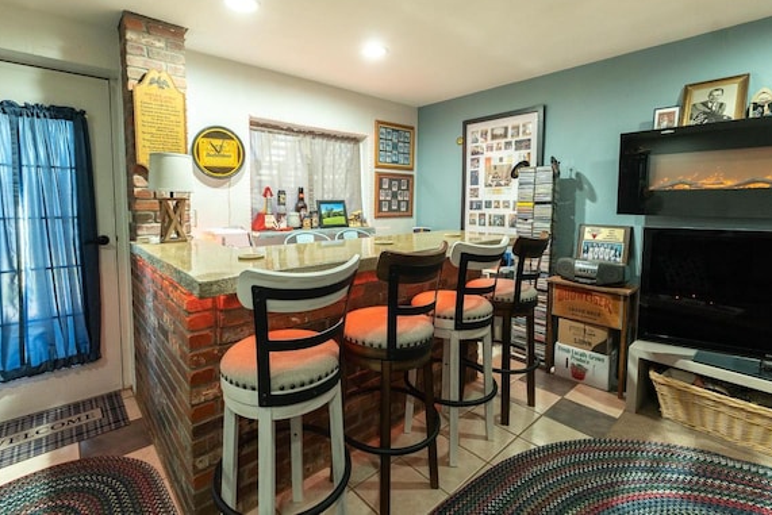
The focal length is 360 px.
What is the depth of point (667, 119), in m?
2.531
